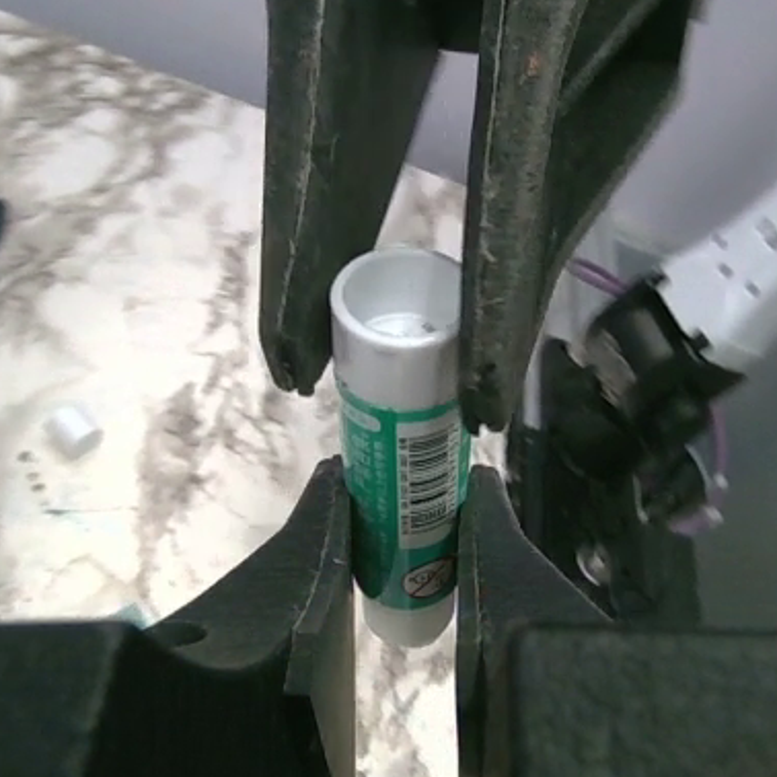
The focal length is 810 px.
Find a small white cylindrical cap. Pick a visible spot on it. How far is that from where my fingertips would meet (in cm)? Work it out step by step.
Where the fingertips would meet: at (416, 484), depth ≈ 14.9 cm
Small white cylindrical cap: at (72, 432), depth ≈ 41.8 cm
Ahead = object depth - fingertip depth = 41.8 - 14.9 = 26.9 cm
Right of the fingertips ≈ -19.1 cm
Down from the fingertips ≈ 0.8 cm
Distance = sqrt(ahead^2 + right^2 + down^2) = sqrt(26.9^2 + (-19.1)^2 + 0.8^2) = 33.0 cm
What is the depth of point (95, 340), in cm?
47.6
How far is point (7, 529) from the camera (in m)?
0.391
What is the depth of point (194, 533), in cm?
42.7
